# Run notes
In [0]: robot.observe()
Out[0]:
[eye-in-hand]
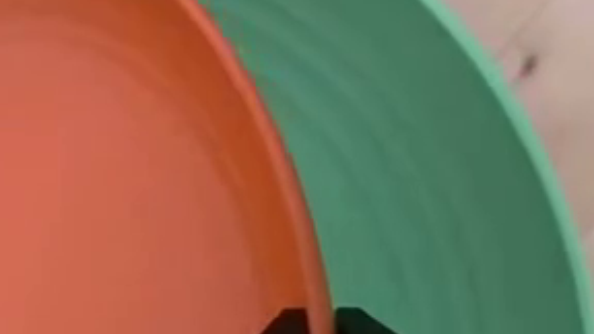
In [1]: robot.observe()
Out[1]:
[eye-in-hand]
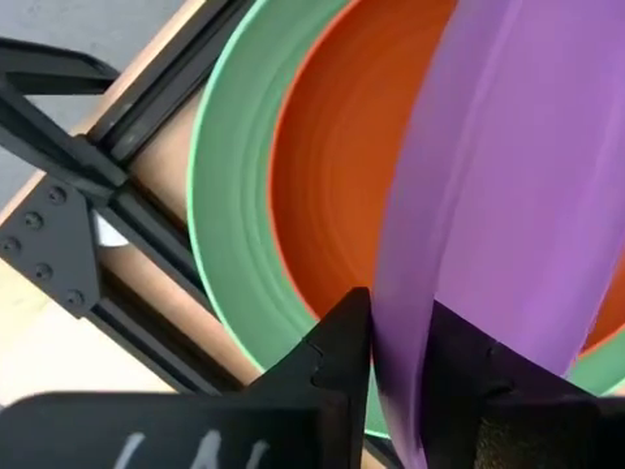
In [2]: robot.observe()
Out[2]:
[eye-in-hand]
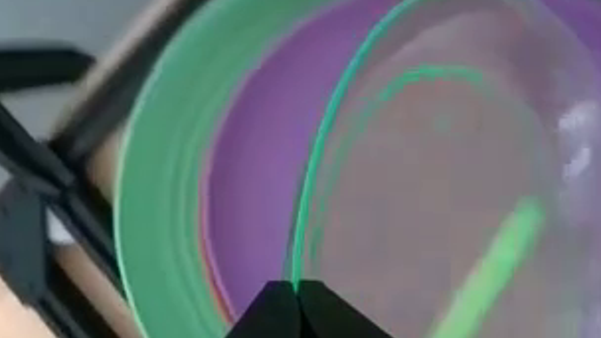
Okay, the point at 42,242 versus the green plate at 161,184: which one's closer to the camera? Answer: green plate at 161,184
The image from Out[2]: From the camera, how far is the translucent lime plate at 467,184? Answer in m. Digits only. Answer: 0.269
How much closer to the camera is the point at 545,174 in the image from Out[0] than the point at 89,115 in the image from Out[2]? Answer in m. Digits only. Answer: 0.183
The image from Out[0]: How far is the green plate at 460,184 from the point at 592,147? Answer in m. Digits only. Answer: 0.048
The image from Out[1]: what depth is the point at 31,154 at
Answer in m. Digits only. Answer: 0.197
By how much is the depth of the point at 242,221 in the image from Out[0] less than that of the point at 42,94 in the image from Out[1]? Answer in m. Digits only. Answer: 0.110
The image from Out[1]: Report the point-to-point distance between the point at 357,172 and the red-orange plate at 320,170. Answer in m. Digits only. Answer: 0.019
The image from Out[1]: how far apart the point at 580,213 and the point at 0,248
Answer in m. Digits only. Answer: 0.281
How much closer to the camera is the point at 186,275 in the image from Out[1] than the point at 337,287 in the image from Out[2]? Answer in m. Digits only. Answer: 0.054
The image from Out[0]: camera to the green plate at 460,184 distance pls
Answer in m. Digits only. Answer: 0.155
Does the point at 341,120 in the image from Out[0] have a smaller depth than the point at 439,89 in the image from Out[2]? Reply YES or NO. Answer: YES
